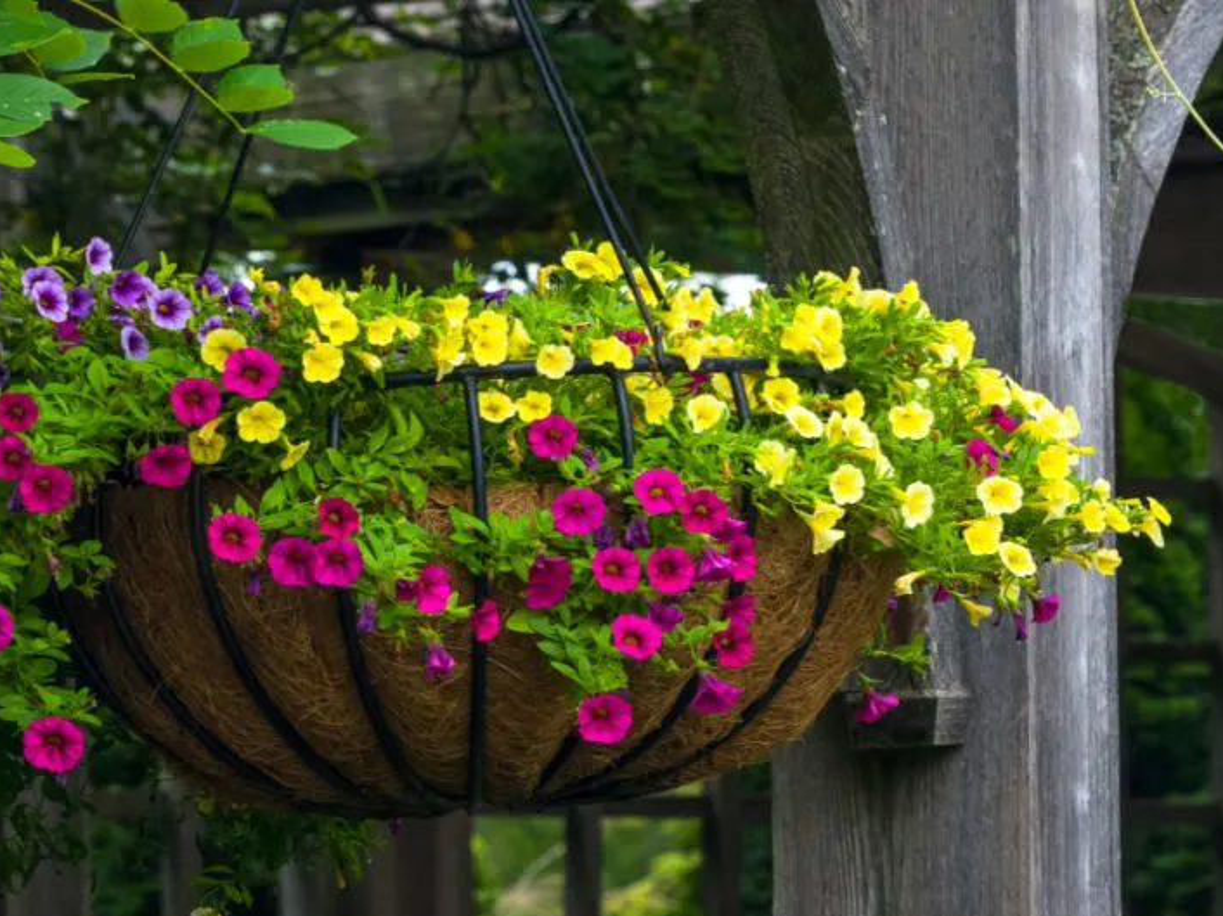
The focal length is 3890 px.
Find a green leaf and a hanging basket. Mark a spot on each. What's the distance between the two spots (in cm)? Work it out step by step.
Green leaf: at (21, 96), depth ≈ 176.2 cm
Hanging basket: at (375, 696), depth ≈ 187.3 cm
Offset in the image plane ≈ 31.9 cm
Depth offset = 187.3 - 176.2 = 11.1 cm
Straight-line distance = √(offset in the image plane² + depth offset²) = √(31.9² + 11.1²) = 33.8 cm
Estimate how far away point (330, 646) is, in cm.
185.5
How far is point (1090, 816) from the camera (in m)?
2.391
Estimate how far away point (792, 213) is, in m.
2.372
